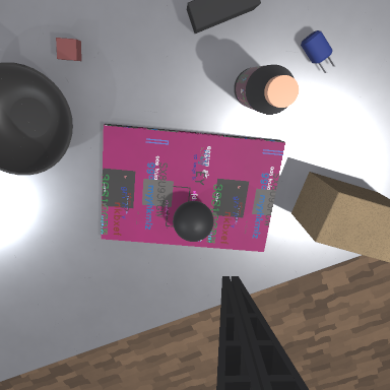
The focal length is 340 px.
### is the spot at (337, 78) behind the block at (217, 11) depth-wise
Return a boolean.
true

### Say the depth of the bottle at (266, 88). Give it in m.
about 0.335 m

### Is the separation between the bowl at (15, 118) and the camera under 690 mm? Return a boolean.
true

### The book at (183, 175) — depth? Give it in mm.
about 480 mm

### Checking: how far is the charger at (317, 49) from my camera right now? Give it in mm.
about 422 mm

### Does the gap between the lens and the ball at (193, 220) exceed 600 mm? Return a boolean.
false

